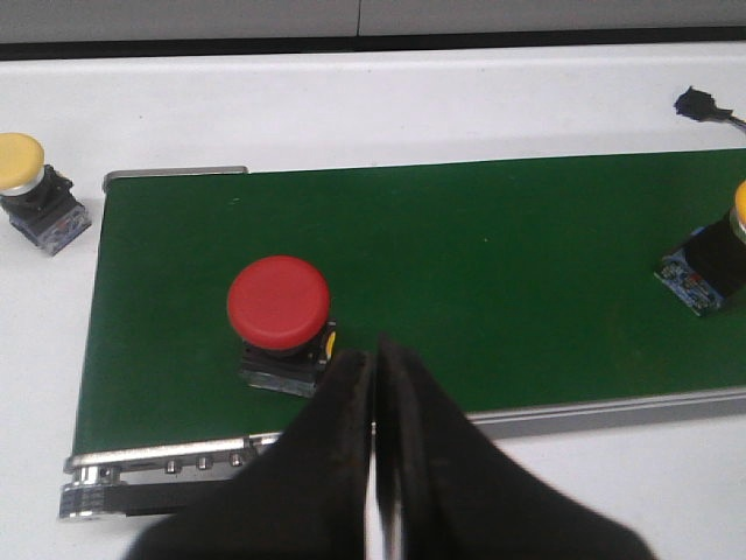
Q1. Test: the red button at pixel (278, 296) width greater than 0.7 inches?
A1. Yes

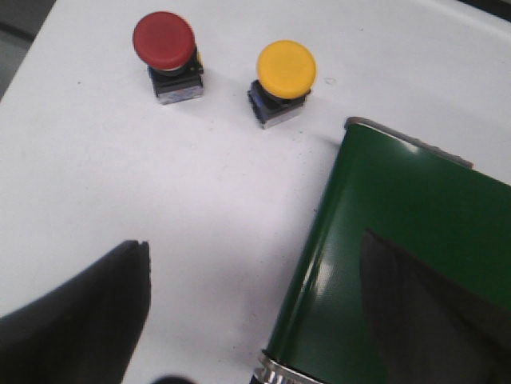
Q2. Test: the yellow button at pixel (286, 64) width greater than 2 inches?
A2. No

